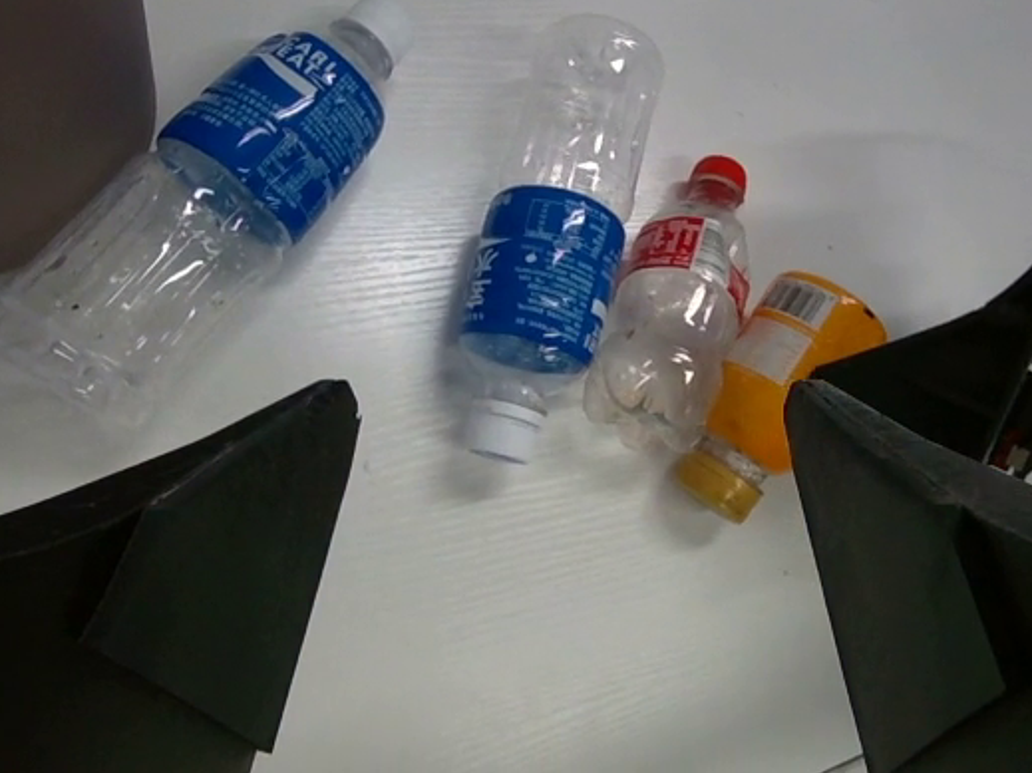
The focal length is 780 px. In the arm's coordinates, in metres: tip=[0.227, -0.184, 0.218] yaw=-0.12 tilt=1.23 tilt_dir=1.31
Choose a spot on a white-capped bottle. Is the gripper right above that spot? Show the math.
White-capped bottle: pixel (541, 281)
Spot straight below the gripper: (407, 489)
Offset right in the image ≈ 0.040 m
Offset up in the image ≈ 0.080 m
Image right, in the arm's axes = (cos(yaw), sin(yaw)) = (cos(-0.12), sin(-0.12)) = (0.993, -0.120)
Image up, in the arm's axes = (-sin(yaw), cos(yaw)) = (0.120, 0.993)
Move = offset right * image right + offset up * image up = 0.040 * (0.993, -0.120) + 0.080 * (0.120, 0.993) = (0.049, 0.075) m
New position = tip + move = (0.227, -0.184) + (0.049, 0.075) = (0.276, -0.109) m
Length of the move = sqrt(0.049^2 + 0.075^2) = 0.090 m
Lined up (within 0.02 m)? 0.090 >= 0.02, so no
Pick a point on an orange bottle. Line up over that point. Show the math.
Orange bottle: pixel (806, 324)
Spot straight below the gripper: (407, 489)
Offset right in the image ≈ 0.166 m
Offset up in the image ≈ 0.073 m
Image right, in the arm's axes = (cos(yaw), sin(yaw)) = (cos(-0.12), sin(-0.12)) = (0.993, -0.120)
Image up, in the arm's axes = (-sin(yaw), cos(yaw)) = (0.120, 0.993)
Move = offset right * image right + offset up * image up = 0.166 * (0.993, -0.120) + 0.073 * (0.120, 0.993) = (0.174, 0.053) m
New position = tip + move = (0.227, -0.184) + (0.174, 0.053) = (0.401, -0.131) m
Length of the move = sqrt(0.174^2 + 0.053^2) = 0.182 m
Lined up before the move (within 0.02 m)? 0.182 >= 0.02, so no
